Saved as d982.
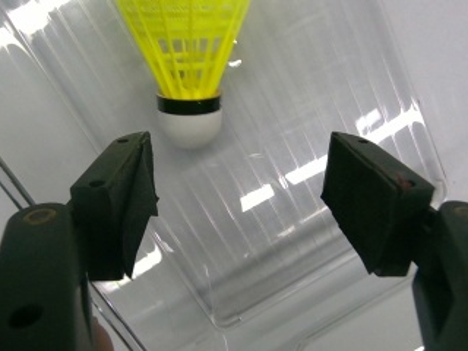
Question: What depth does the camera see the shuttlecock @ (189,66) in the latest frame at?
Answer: 11.8 centimetres

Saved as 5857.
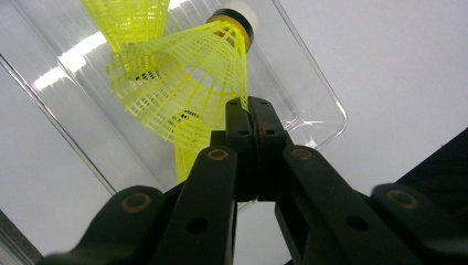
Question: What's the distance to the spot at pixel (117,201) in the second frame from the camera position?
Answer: 6.0 centimetres

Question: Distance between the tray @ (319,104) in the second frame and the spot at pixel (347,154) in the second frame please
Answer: 6.3 centimetres

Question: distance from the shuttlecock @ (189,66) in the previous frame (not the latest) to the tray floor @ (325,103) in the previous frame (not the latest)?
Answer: 7.6 centimetres

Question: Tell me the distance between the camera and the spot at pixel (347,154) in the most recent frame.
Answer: 25.5 centimetres

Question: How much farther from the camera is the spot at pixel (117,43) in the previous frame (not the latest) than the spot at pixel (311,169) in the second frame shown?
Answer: 6.7 centimetres

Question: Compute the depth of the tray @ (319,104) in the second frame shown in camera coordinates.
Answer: 24.4 centimetres

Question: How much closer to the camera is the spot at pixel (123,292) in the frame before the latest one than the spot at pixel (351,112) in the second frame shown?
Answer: 8.5 centimetres

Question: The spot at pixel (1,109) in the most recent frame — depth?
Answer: 20.1 centimetres

